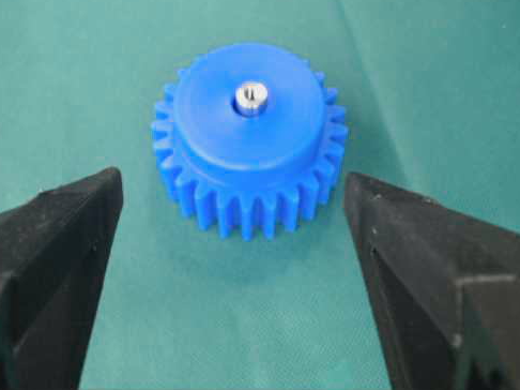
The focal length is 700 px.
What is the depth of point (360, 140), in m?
0.309
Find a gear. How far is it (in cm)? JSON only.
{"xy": [248, 138], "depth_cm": 25.9}
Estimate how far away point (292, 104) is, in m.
0.267
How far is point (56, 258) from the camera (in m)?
0.116
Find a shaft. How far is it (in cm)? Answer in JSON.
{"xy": [250, 96], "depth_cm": 26.7}
